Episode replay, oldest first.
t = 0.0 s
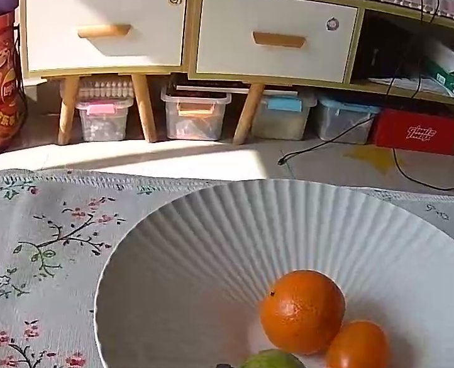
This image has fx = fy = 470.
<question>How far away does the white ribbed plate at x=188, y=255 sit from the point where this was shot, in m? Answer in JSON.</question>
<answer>{"estimate_m": 0.248}</answer>
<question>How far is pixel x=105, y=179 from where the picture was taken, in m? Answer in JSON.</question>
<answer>{"estimate_m": 0.348}</answer>
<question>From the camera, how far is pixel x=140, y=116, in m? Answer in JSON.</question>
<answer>{"estimate_m": 1.142}</answer>
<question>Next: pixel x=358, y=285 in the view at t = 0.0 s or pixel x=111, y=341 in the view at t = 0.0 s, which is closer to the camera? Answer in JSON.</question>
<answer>{"estimate": "pixel x=111, y=341 in the view at t = 0.0 s"}</answer>
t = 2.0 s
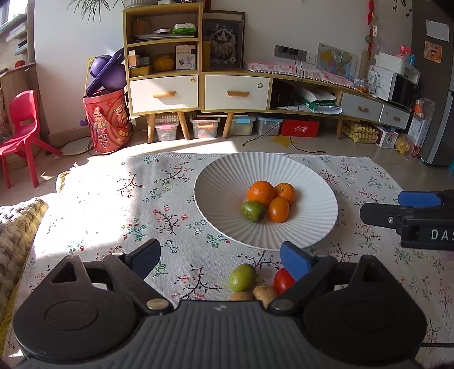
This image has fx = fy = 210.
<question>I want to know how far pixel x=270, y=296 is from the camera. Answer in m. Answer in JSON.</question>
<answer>{"estimate_m": 0.195}</answer>
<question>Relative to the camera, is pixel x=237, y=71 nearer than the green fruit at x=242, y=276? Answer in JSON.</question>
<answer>{"estimate": false}</answer>
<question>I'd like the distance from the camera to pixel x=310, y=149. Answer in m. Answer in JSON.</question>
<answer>{"estimate_m": 1.224}</answer>
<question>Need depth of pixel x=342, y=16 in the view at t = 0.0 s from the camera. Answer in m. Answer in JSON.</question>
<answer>{"estimate_m": 1.035}</answer>
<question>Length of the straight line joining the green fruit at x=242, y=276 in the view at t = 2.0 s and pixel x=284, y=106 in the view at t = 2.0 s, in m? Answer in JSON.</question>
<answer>{"estimate_m": 1.214}</answer>
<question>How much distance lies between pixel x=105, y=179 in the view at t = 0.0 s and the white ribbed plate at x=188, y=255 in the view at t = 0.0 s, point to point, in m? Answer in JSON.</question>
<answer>{"estimate_m": 0.130}</answer>
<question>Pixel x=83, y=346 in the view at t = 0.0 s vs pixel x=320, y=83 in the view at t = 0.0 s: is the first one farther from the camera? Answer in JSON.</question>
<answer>{"estimate": false}</answer>
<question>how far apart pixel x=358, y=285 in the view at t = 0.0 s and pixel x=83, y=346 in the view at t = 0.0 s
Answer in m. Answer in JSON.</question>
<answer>{"estimate_m": 0.156}</answer>
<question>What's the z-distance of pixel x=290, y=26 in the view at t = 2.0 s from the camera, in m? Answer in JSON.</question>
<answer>{"estimate_m": 1.030}</answer>
